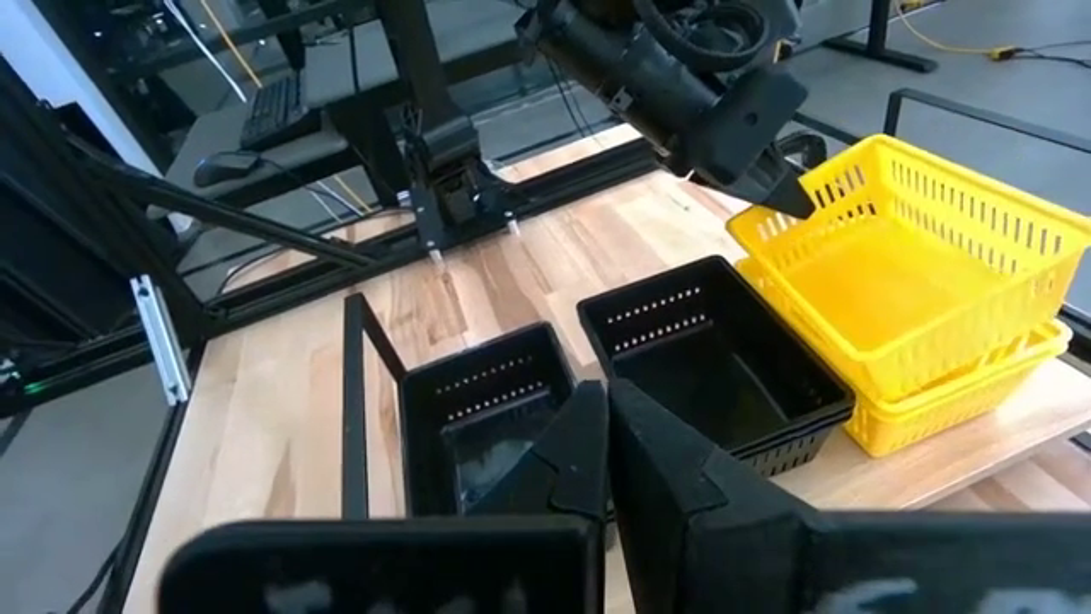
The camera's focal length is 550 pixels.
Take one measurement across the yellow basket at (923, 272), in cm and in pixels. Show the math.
True span ≈ 14.2 cm
Edge pixels: (799, 325), (1018, 191)
Span in pixels = sqrt((1018 - 799)^2 + (325 - 191)^2) = 257 px
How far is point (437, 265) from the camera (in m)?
0.71
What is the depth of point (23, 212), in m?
2.56
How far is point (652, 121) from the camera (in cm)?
31.6
